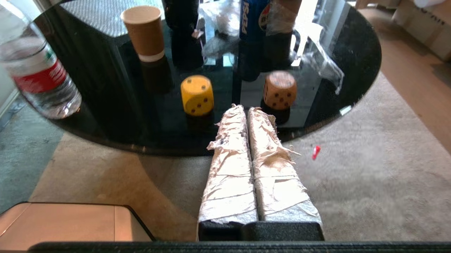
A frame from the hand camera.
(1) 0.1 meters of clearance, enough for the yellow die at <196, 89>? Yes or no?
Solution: Yes
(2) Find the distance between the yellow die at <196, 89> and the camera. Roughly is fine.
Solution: 37 centimeters or so.
